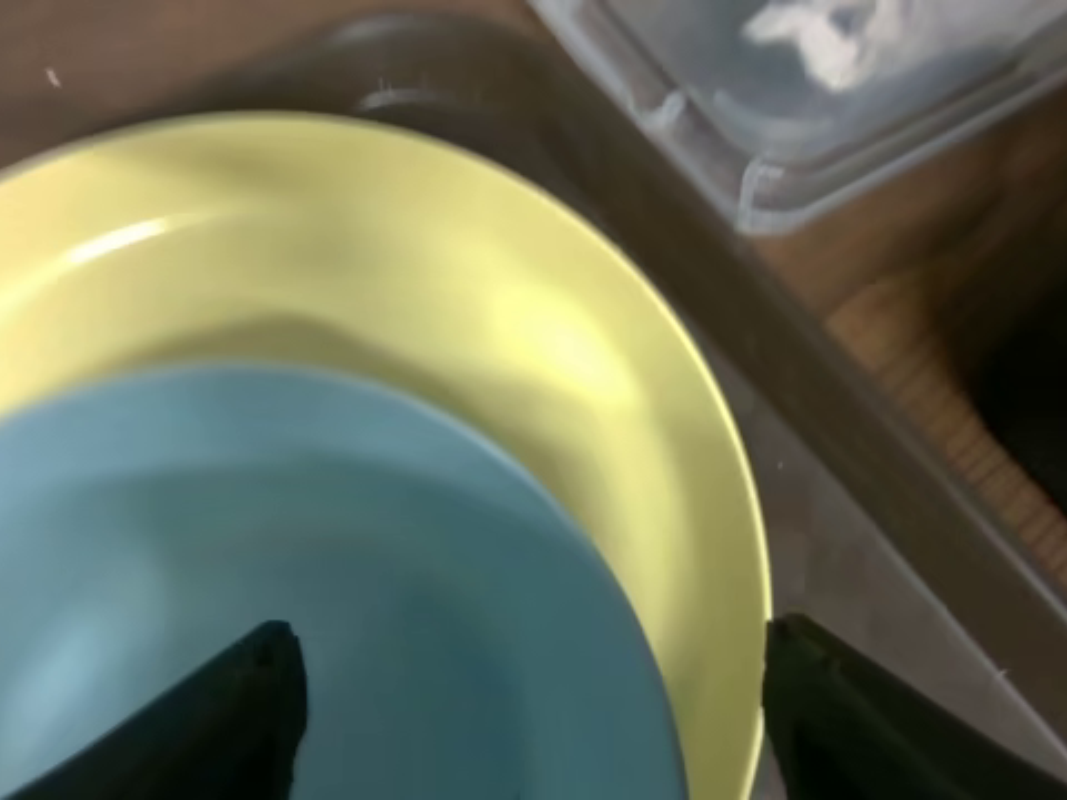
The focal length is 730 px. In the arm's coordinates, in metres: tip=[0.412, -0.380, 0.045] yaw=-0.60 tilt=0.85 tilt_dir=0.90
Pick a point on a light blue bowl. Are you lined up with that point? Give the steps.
Light blue bowl: at (201, 501)
Going straight down, the gripper lands at: (499, 668)
Error right in the picture ~ -0.059 m
Error up in the picture ~ 0.030 m
Picture right, in the arm's axes = (cos(yaw), sin(yaw)) = (cos(-0.60), sin(-0.60)) = (0.825, -0.565)
Picture up, in the arm's axes = (-sin(yaw), cos(yaw)) = (0.565, 0.825)
Move = error right * picture right + error up * picture up = -0.059 * (0.825, -0.565) + 0.030 * (0.565, 0.825) = (-0.032, 0.058) m
Goal = tip + move = (0.412, -0.380) + (-0.032, 0.058) = (0.380, -0.322) m
Length of the move = sqrt((-0.032)**2 + 0.058**2) = 0.066 m
Lined up (within 0.02 m)? 0.066 >= 0.02, so no
